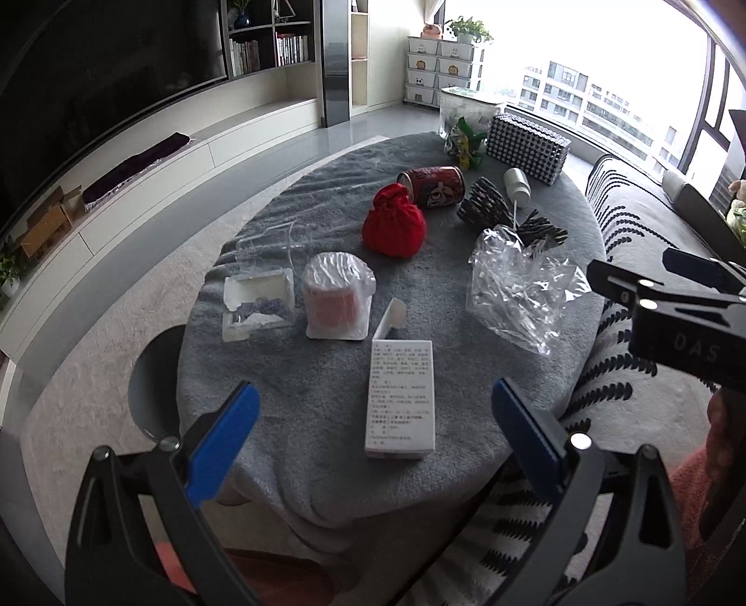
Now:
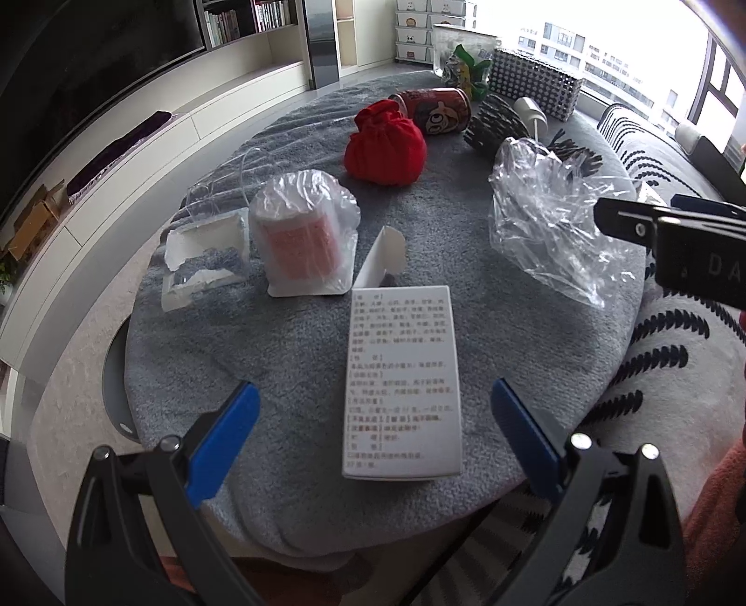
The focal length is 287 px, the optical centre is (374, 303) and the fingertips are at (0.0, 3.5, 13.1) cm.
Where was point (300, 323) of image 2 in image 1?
[332, 358]
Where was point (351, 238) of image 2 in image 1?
[368, 300]
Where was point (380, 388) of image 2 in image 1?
[388, 399]
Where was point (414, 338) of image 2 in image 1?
[409, 371]
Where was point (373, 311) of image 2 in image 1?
[385, 354]
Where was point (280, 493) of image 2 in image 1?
[314, 472]
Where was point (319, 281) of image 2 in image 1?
[346, 331]
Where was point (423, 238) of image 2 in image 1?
[418, 301]
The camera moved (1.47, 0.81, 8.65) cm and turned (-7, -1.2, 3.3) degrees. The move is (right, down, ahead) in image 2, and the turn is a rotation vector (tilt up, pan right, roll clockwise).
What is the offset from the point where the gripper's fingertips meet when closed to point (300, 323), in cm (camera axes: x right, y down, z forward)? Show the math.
Same point in image 1: (332, 358)
Lens distortion: small
Corrected for the turn = (332, 358) rotated by (7, 1.2, -3.3) degrees = (341, 324)
Parallax in x = 341 − 300 = 41 px
Pixels from centre = 341 − 374 = -33 px
Depth = (focal length × move right − pixels from centre × move ahead) ÷ parallax = (287 × 1.47 − (-33) × 8.65) ÷ 41 = (421.89 − (-285.45)) ÷ 41 = 707.34 ÷ 41 = 17.3 cm
Right of the camera = (x − centre x) × depth ÷ focal length = (300 − 374) × 17.3 ÷ 287 = -4.5 cm
Down from the camera = (y − centre y) × depth ÷ focal length = (323 − 303) × 17.3 ÷ 287 = 1.2 cm
From the fingertips = (right, down, depth) − fingertips = (-4.5, 1.2, 17.3) − (0.0, 3.5, 13.1) = (-4.5, -2.3, 4.2) cm
Between the fingers? no
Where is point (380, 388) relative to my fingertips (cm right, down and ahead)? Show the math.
Same point in image 1: (388, 399)
Lens distortion: too large to triangulate
Depth ≈ 11.2 cm
Right of the camera = (x − centre x) × depth ÷ focal length = (380 − 374) × 11.2 ÷ 287 = 0.2 cm
Down from the camera = (y − centre y) × depth ÷ focal length = (388 − 303) × 11.2 ÷ 287 = 3.3 cm
From the fingertips = (right, down, depth) − fingertips = (0.2, 3.3, 11.2) − (0.0, 3.5, 13.1) = (0.2, -0.2, -1.9) cm
Between the fingers? yes
